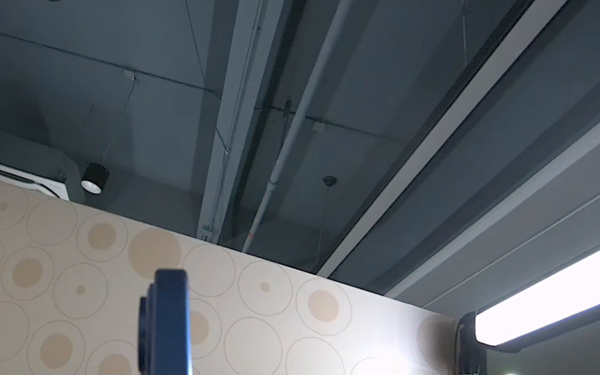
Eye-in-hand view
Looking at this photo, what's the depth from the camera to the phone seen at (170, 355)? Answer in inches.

3.3

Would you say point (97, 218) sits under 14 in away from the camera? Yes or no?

no

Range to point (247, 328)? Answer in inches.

32.9

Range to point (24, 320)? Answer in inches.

28.5

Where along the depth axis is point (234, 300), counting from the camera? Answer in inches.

33.5

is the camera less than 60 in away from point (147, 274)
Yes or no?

yes

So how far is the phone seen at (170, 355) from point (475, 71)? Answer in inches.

76.6

